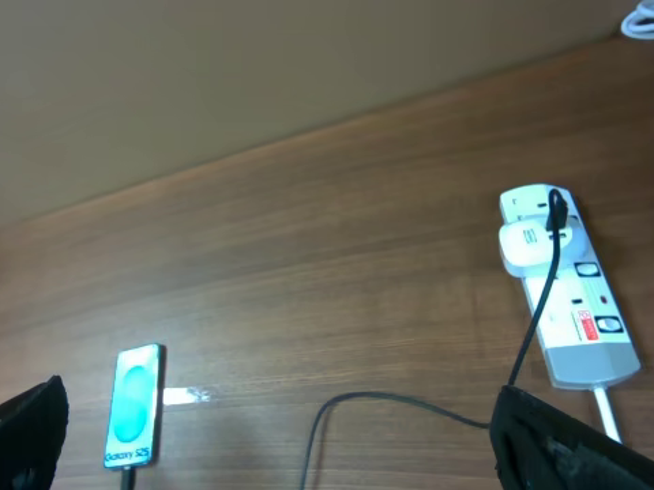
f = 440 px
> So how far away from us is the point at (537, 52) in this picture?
approx. 60.0 cm
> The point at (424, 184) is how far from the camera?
approx. 56.3 cm
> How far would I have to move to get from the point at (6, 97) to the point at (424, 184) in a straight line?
approx. 59.0 cm
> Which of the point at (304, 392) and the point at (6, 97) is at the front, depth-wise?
the point at (304, 392)
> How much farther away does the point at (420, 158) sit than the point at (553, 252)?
approx. 16.9 cm
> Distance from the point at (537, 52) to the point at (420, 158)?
approx. 20.7 cm
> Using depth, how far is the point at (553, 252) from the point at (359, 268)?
approx. 20.1 cm
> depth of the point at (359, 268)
approx. 53.0 cm
